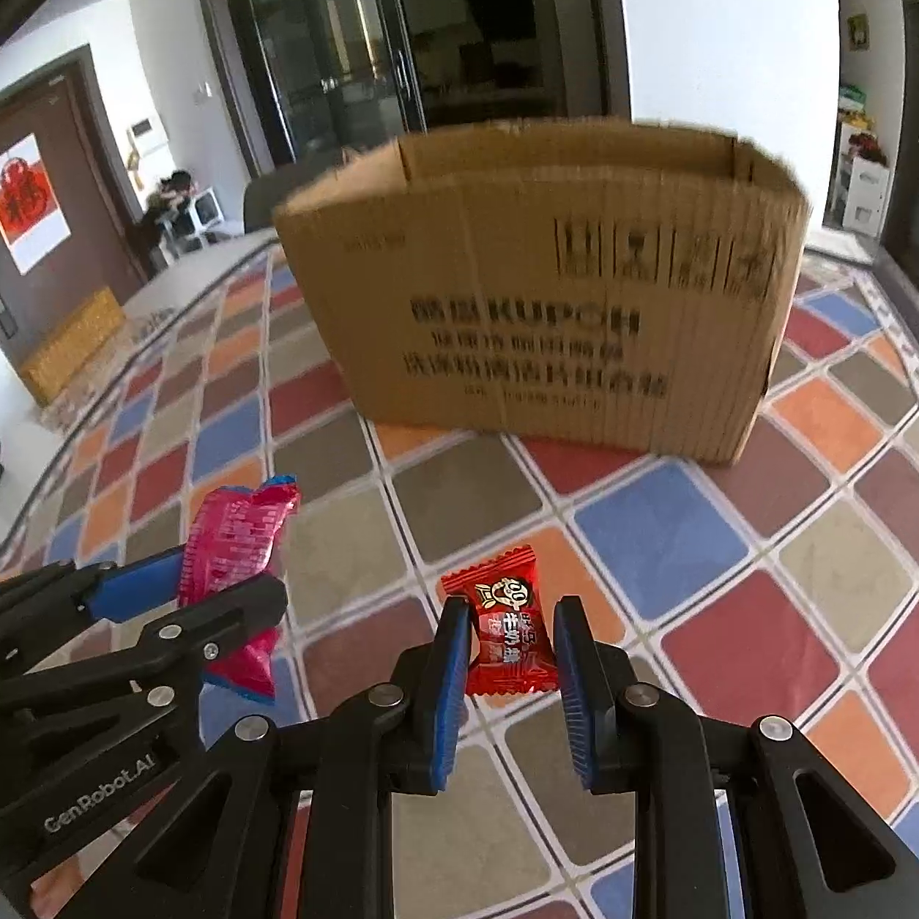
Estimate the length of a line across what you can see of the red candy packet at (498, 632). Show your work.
Physical size ~ 3.6 cm
Edge pixels: (486, 560), (510, 696)
Size in the image = sqrt((510 - 486)**2 + (696 - 560)**2) = 138 px
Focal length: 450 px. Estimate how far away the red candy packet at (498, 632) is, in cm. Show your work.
Depth = focal length * physical size / size in the image = 450 * 3.6 / 138 = 11.7 cm
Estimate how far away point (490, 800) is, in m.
0.146
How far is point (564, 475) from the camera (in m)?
0.236
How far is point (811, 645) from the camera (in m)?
0.162
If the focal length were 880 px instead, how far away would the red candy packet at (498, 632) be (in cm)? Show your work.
Depth = focal length * physical size / size in the image = 880 * 3.6 / 138 = 23.0 cm
